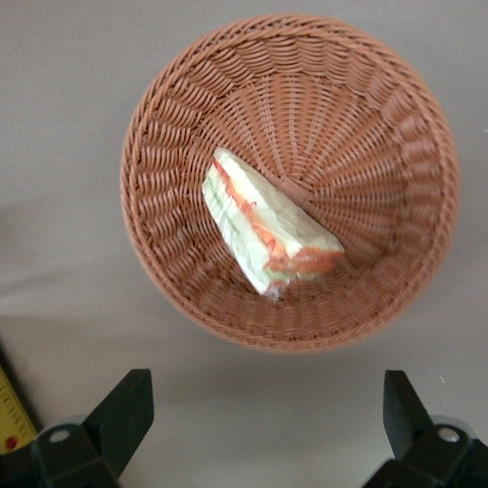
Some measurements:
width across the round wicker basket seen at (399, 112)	11.3 in
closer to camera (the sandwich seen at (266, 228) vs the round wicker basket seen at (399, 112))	the sandwich
